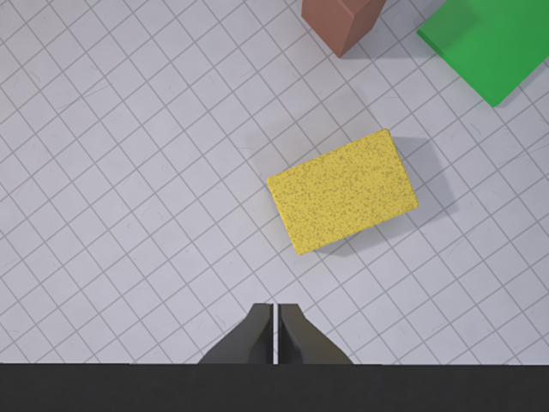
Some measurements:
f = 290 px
With respect to the gripper tips, the lateral displacement of the block located at [341, 21] is 5.2 cm to the right.
The fingertips would come level with the sponge located at [342, 191] after a forward move of 11.8 cm.
Between the surface at [443, 26] and the surface at [239, 295], the end-of-arm tool is nearest to the surface at [239, 295].
